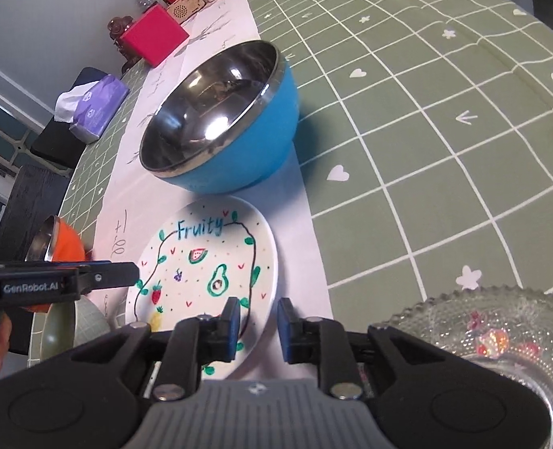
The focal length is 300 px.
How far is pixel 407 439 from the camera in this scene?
40 mm

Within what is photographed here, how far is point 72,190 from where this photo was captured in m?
0.52

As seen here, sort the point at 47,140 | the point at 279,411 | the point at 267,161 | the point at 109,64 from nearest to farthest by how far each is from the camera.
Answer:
the point at 279,411, the point at 267,161, the point at 47,140, the point at 109,64

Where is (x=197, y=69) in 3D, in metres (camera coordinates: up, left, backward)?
(0.134, 0.066, -0.230)

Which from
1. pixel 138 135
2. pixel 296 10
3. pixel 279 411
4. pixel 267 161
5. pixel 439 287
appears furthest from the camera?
pixel 138 135

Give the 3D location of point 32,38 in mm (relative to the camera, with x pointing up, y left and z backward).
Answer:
(720, 900, -689)

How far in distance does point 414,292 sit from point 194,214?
164mm

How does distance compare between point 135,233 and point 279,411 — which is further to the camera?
point 135,233

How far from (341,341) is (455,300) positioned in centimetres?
7.9

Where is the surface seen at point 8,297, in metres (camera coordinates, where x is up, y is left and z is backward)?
(-0.037, 0.137, -0.107)

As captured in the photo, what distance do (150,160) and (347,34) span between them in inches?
9.20

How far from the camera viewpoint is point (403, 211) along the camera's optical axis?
0.16 m

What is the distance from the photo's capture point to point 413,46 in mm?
210

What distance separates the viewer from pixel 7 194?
1.35 meters

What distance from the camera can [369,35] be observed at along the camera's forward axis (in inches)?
9.72

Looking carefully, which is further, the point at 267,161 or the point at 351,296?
the point at 267,161

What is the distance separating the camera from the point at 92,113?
1.807ft

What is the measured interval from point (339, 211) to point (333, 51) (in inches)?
7.21

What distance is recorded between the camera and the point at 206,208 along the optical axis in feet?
0.73

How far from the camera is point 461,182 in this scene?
14.5 centimetres

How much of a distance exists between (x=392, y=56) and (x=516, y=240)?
0.18m

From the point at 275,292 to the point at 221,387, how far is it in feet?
0.37

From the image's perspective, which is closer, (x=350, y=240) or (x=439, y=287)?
(x=439, y=287)
